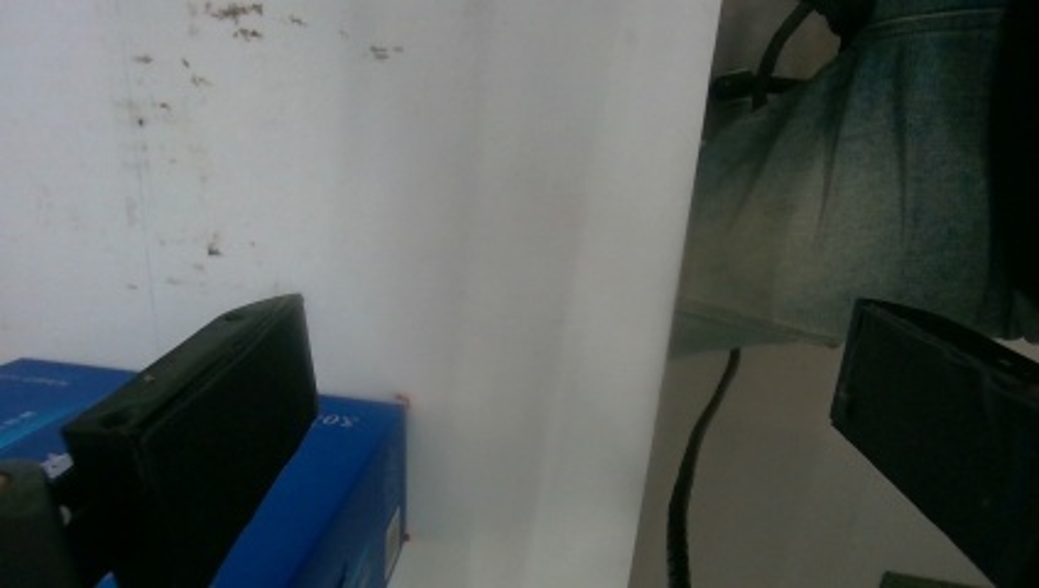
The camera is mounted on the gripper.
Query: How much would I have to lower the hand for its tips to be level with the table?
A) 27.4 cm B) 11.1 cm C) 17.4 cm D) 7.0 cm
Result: C)
